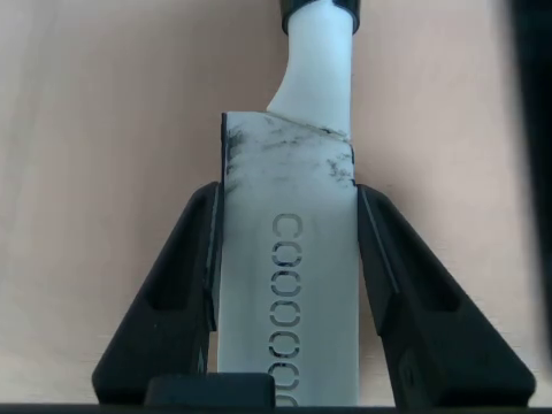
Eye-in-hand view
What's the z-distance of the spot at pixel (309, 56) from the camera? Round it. I'd say 13 centimetres.
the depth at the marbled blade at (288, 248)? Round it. Maybe 12 centimetres.
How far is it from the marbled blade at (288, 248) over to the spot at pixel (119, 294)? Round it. Estimated: 8 centimetres.
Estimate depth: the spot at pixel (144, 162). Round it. Roughly 17 centimetres from the viewpoint.
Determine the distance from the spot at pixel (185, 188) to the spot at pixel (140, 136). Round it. Around 3 centimetres.
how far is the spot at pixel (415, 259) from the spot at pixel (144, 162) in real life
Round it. 12 centimetres
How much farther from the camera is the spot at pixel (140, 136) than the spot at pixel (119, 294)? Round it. About 2 centimetres.
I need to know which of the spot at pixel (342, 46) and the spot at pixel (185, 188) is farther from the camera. the spot at pixel (185, 188)
